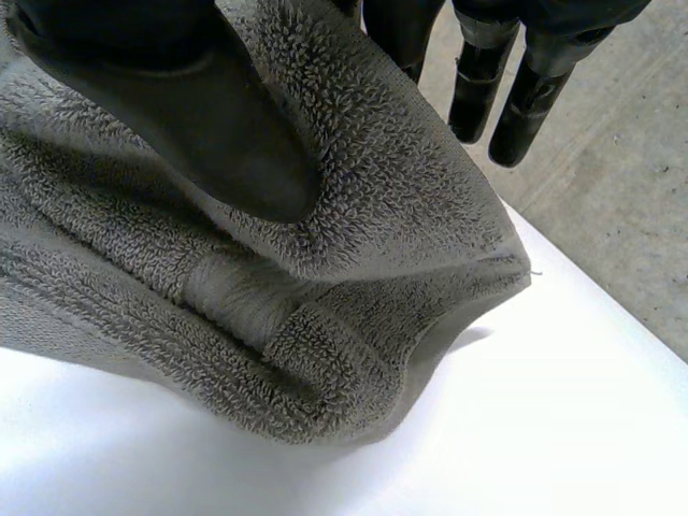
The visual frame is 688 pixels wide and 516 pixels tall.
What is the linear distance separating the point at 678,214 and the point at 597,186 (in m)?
0.095

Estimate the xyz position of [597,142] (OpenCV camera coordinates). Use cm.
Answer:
(33.8, -14.8, 55.2)

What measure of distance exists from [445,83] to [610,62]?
0.782 feet

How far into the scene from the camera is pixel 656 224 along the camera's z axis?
51.1 cm

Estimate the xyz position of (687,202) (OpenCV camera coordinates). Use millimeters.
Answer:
(406, -61, 491)

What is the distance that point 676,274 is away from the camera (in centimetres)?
49.9

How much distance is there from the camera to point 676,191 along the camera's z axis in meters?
0.496

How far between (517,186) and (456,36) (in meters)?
0.270

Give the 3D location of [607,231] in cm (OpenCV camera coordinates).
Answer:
(34.8, -3.0, 54.7)

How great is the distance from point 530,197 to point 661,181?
155mm

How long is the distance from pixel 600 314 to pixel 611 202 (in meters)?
0.175

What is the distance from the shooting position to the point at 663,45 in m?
0.501

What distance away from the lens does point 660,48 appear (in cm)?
50.3

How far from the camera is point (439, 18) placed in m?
0.701

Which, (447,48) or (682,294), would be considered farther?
(447,48)

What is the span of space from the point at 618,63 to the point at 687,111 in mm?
101

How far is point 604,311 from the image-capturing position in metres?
0.468

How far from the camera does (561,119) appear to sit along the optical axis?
1.902 feet

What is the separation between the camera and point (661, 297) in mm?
509

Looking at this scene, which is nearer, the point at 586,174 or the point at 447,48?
the point at 586,174
